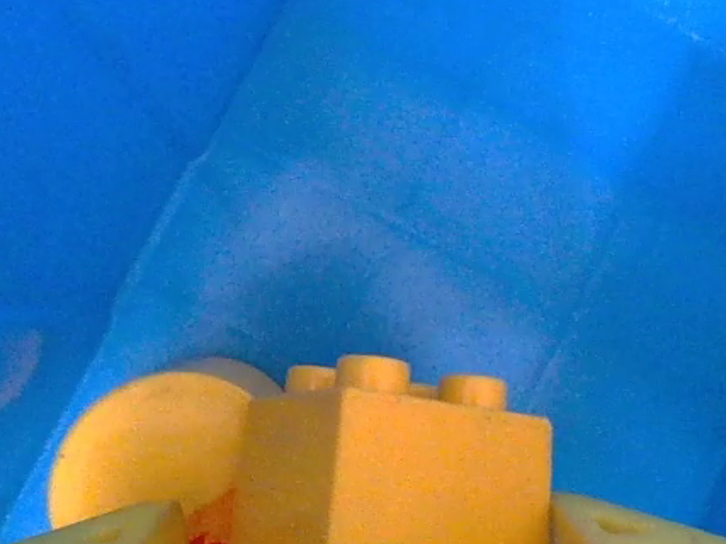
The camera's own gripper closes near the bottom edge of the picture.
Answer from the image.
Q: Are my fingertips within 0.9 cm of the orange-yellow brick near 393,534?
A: No
